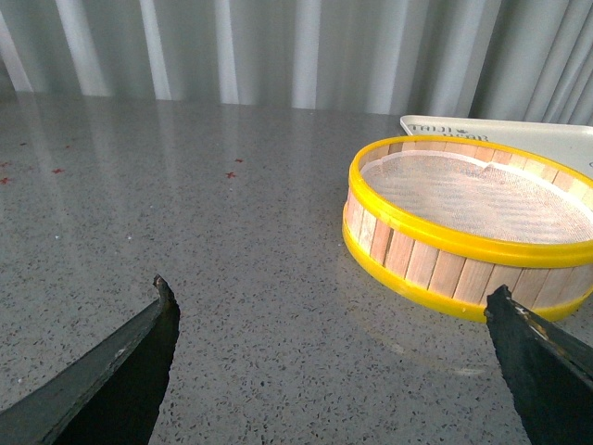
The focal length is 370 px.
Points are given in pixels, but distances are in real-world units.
Input: How far would I have to move to get from point (517, 400) to point (382, 210) in a straight line?
Output: 0.191 metres.
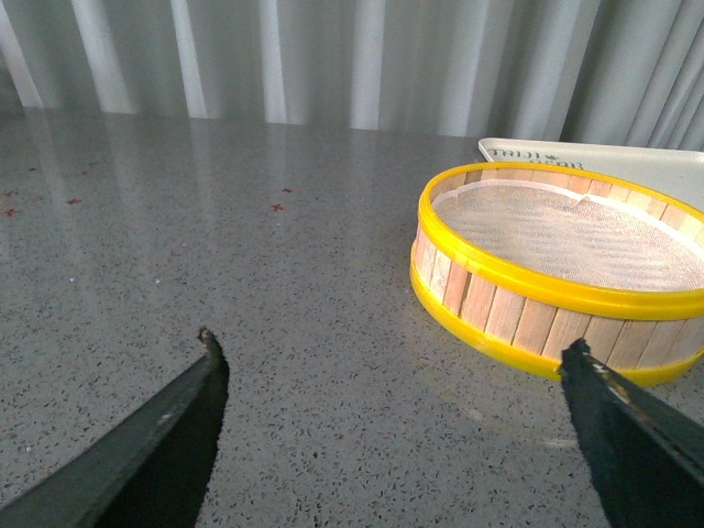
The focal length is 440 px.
Input: How far would I have to move to get from point (575, 179) to point (142, 209) in a straight line?
Output: 0.418 metres.
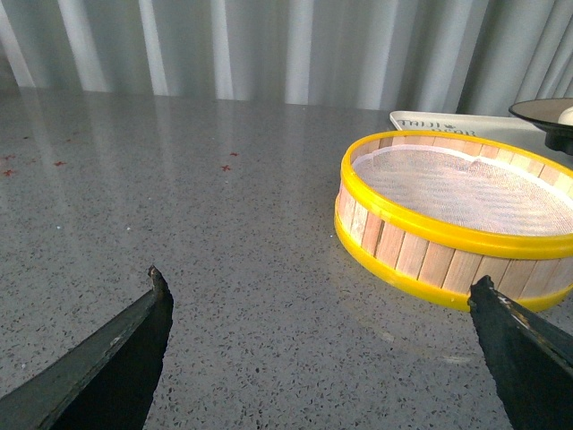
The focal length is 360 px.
Input: How far would I have to move to get from point (320, 260) to point (569, 82) in a straight line?
Output: 0.715 metres.
